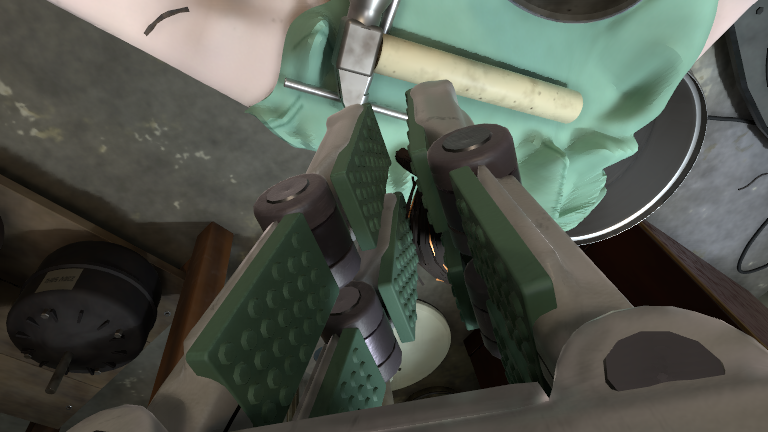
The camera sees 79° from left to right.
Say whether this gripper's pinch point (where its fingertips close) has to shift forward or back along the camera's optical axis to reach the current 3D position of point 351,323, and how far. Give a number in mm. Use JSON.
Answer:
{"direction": "back", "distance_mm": 28}

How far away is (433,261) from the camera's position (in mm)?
146

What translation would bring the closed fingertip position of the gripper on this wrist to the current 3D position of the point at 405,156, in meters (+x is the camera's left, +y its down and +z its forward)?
(0.000, -0.016, 0.034)

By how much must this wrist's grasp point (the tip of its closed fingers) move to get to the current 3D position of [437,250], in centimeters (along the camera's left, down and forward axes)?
(-0.9, 1.5, 1.5)

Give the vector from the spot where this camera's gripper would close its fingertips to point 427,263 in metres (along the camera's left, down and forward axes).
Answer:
(-0.006, 0.020, 0.018)

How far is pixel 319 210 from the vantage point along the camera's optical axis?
0.089m

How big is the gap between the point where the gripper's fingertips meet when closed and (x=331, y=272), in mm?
44

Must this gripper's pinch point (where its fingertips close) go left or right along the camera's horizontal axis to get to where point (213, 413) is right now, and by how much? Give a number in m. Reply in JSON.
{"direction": "left", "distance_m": 0.029}

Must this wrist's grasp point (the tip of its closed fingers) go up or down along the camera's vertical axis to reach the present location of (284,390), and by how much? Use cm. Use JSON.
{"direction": "down", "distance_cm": 3.2}

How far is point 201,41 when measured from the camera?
26.7 cm

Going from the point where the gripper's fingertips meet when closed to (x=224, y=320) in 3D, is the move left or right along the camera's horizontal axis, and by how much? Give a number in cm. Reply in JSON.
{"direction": "left", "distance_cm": 3.0}

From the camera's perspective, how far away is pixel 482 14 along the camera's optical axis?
0.283m

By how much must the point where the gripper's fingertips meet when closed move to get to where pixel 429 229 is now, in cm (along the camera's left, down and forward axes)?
(-0.6, 0.9, 1.3)

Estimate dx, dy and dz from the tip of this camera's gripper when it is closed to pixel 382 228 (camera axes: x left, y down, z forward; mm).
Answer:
(8, 8, 0)

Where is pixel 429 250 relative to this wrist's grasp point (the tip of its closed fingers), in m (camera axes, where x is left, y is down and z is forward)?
(-0.006, 0.015, 0.015)

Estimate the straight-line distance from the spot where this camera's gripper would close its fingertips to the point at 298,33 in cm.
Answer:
17.8

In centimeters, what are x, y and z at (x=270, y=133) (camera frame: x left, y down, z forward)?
(19.3, -14.0, 78.8)

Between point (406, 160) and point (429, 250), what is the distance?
0.035 metres
